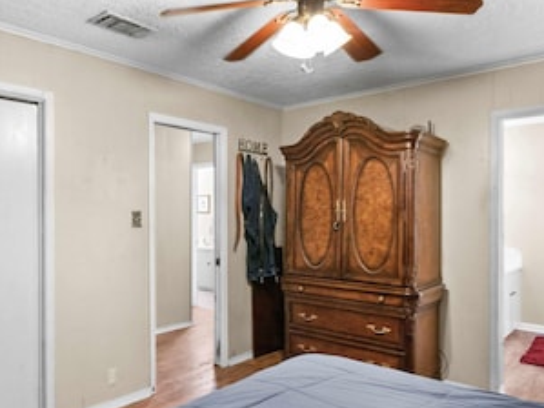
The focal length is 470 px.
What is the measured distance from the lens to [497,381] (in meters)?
3.55

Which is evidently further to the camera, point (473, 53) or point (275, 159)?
point (275, 159)

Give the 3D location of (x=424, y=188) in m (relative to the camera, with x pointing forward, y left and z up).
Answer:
(3.55, -1.06, 0.10)

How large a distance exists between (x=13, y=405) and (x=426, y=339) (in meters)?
2.80

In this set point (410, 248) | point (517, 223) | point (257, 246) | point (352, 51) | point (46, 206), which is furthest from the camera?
point (517, 223)

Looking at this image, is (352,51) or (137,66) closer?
(352,51)

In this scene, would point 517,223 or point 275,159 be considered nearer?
point 275,159

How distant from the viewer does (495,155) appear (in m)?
3.64

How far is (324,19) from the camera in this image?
6.28ft

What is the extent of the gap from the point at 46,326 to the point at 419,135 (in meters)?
2.74

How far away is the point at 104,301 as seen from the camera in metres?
3.10

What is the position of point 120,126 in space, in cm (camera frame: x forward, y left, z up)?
(325, 107, 53)

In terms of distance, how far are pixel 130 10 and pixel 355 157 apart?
186 centimetres

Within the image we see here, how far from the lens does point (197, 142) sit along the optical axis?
6331 millimetres

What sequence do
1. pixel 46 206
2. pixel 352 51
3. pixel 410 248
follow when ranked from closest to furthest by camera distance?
pixel 352 51
pixel 46 206
pixel 410 248

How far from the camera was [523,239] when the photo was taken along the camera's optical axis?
571 centimetres

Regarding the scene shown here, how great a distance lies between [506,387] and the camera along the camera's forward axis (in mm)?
3842

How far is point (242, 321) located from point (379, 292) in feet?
4.77

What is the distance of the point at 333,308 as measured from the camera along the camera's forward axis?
11.8 ft

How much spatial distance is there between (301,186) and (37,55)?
2094 mm

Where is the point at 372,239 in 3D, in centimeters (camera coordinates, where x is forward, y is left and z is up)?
(349, -69, -26)

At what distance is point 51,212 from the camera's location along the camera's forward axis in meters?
2.80

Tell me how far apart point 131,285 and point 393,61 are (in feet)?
7.96
